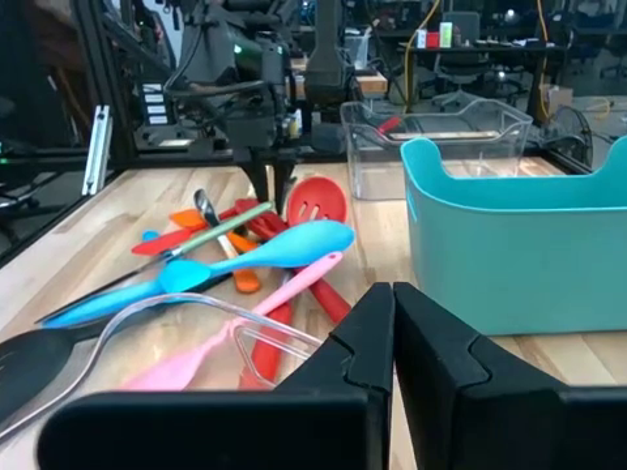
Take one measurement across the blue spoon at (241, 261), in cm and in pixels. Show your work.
Physical size: about 25.3 cm
Edge pixels: (63, 313), (352, 230)
Size in pixels = sqrt((352 - 63)^2 + (313 - 230)^2) = 301 px
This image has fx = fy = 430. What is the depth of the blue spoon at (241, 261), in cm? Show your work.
Distance from the camera = focal length * physical size / size in pixels = 430 * 25.3 / 301 = 36.1 cm
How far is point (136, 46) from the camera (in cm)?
64.5
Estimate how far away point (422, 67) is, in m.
3.621
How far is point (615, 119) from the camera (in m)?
3.500
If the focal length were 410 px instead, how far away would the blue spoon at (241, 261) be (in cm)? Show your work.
Distance from the camera = focal length * physical size / size in pixels = 410 * 25.3 / 301 = 34.5 cm
